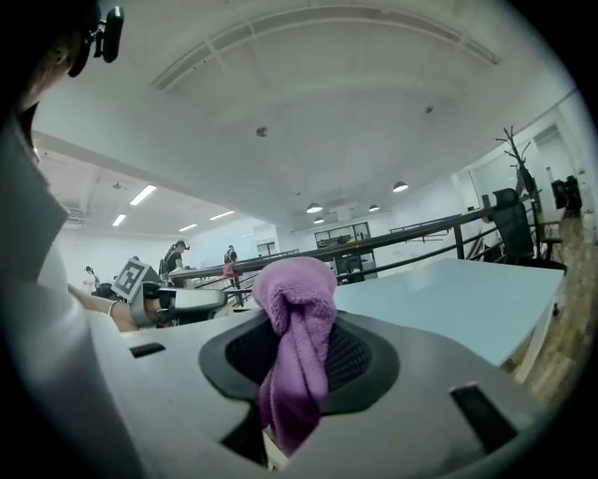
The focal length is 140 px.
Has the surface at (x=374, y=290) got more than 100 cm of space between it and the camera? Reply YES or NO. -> NO
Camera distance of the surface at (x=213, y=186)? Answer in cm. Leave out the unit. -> 221
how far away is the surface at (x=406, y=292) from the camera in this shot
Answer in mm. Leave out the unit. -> 544
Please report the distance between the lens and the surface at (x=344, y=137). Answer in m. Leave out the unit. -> 3.10
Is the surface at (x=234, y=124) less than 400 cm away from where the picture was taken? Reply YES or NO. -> YES
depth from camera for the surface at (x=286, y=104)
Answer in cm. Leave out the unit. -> 202
